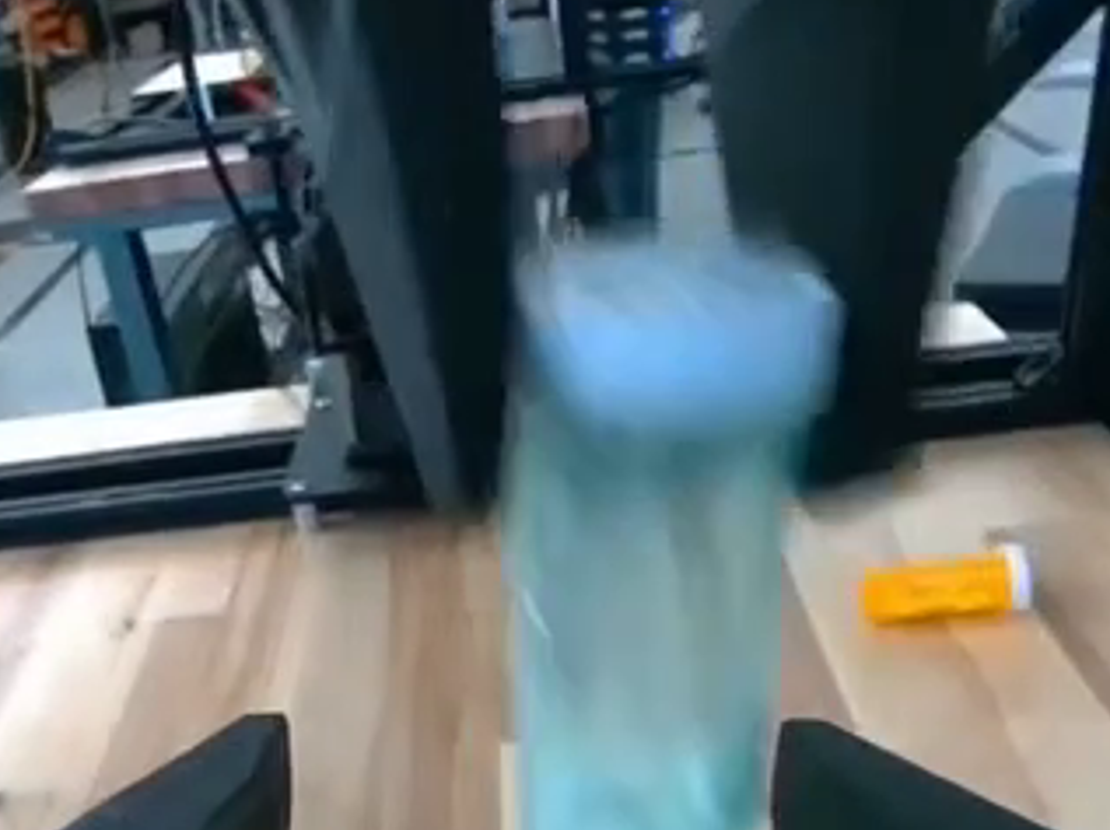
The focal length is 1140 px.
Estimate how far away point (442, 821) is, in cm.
40.5
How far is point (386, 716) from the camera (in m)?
0.46
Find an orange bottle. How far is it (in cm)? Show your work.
Position in the image: (985, 583)
Edges: (861, 590), (1032, 577)
Apparent size = √((1032 − 861)² + (590 − 577)²) = 171 px
True size ≈ 6.5 cm
Depth = focal length × true size / apparent size = 1140 × 6.5 / 171 = 43.3 cm
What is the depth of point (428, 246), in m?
0.09
